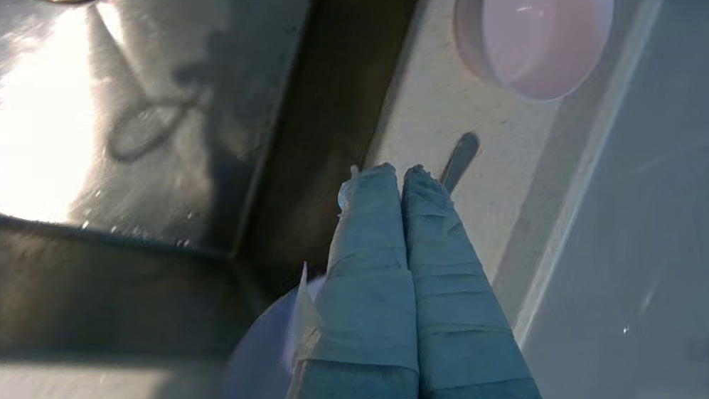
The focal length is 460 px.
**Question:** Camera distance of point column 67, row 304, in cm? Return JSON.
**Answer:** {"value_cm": 35.5}

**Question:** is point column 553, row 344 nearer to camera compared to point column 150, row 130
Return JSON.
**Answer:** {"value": true}

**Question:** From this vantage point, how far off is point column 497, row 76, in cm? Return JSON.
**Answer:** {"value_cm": 34.4}

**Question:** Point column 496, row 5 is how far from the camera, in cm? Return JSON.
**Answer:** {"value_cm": 36.0}

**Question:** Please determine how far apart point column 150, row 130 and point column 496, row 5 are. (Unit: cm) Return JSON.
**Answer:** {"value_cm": 35.5}

